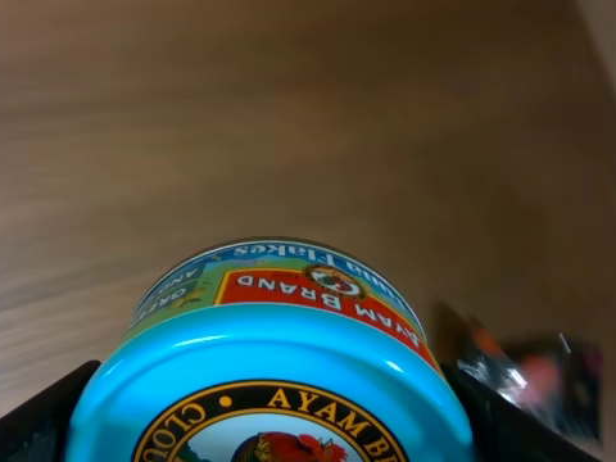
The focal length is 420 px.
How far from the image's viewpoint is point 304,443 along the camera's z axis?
0.071 m

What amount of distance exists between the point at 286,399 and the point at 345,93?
0.331 m

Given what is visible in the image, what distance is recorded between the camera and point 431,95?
391 millimetres

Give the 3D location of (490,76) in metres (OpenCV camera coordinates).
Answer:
(0.175, -0.149, 0.415)

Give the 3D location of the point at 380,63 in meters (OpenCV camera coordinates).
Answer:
(0.064, -0.150, 0.379)

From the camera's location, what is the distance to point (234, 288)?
72 mm

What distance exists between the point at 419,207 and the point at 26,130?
31.3 cm

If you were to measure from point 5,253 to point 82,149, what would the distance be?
89 millimetres

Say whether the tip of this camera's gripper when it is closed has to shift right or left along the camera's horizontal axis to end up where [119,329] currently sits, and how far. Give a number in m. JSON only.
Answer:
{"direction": "left", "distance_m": 0.122}

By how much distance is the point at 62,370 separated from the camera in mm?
263

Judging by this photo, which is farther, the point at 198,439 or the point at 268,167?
the point at 268,167

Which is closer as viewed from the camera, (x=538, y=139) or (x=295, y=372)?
(x=295, y=372)

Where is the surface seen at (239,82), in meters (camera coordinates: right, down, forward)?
(-0.056, -0.120, 0.334)

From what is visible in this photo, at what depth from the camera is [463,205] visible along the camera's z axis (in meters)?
0.382

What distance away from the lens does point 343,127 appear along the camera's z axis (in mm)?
357

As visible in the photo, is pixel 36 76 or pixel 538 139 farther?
pixel 538 139

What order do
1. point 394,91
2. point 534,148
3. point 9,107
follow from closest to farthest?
point 9,107, point 394,91, point 534,148

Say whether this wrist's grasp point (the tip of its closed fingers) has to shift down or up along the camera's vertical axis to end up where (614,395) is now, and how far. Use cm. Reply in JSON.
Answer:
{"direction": "down", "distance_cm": 11.4}

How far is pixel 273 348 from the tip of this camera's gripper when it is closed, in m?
0.033

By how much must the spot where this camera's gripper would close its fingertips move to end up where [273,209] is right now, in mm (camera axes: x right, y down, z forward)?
(-18, -51, 232)

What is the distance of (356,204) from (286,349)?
290mm

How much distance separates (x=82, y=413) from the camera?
6.8 cm

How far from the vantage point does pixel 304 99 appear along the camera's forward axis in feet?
1.148

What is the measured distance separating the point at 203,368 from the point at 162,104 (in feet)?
0.951

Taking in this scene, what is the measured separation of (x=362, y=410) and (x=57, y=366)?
0.268 m

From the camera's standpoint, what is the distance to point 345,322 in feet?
0.223

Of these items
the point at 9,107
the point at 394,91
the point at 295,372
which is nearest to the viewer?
the point at 295,372
